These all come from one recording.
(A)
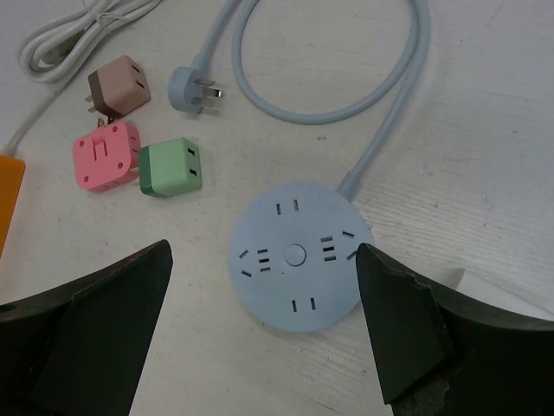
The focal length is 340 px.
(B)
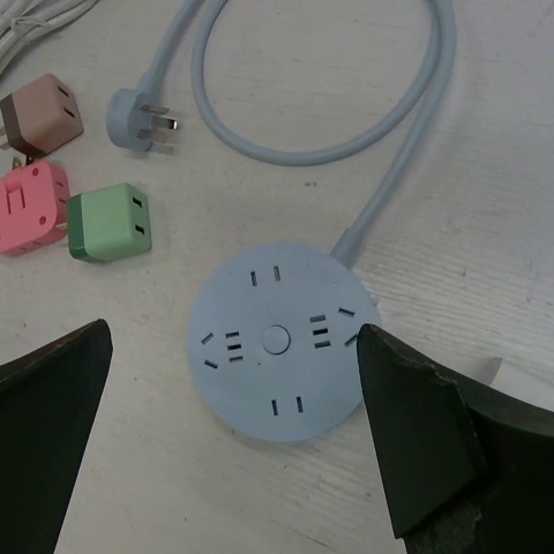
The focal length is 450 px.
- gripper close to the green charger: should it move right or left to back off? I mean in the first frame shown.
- Right
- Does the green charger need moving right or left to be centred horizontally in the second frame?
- Right
